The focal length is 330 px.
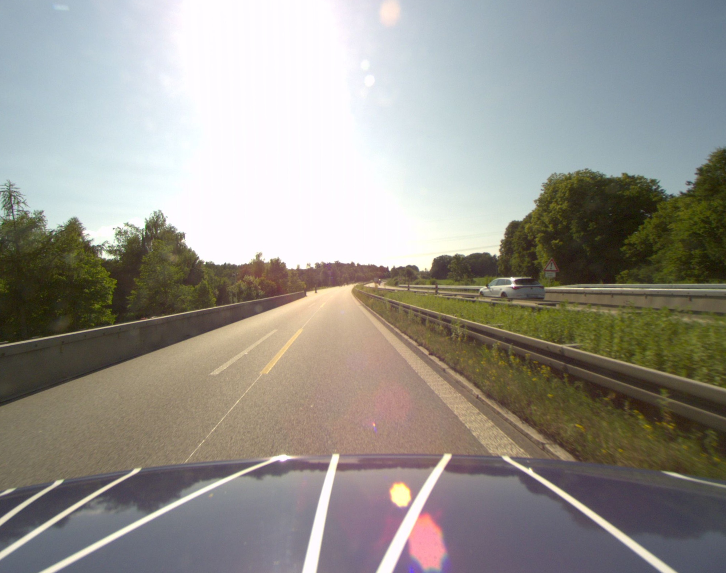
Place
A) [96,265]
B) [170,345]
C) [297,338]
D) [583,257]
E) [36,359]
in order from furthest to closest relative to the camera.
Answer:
[583,257] → [96,265] → [297,338] → [170,345] → [36,359]

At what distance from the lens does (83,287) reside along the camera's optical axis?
13.0 metres

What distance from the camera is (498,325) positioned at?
674 centimetres

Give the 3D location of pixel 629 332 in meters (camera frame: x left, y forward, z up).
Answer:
(-3.46, 4.68, -0.61)

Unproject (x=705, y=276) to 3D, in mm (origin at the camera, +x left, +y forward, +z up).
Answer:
(-27981, 29899, 804)

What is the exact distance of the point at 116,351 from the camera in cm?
666

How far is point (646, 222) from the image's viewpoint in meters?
48.3

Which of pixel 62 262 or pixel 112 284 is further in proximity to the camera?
pixel 112 284

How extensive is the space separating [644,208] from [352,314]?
53.3 meters

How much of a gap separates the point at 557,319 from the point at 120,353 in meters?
8.73

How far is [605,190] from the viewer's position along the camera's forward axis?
5592 cm

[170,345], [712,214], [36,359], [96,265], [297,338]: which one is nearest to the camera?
[36,359]

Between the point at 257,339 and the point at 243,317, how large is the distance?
253 inches

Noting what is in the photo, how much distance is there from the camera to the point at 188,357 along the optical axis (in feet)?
25.3

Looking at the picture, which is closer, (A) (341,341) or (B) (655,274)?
(A) (341,341)

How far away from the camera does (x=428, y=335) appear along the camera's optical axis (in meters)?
9.24

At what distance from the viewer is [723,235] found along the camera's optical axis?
28.2 m

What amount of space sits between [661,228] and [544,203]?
79.4 feet

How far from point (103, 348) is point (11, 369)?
1.90m

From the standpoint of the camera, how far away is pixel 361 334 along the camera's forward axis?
35.6 feet

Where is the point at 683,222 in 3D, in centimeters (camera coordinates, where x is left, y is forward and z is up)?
(-3086, 3517, 616)

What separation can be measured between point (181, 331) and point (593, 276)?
6284cm
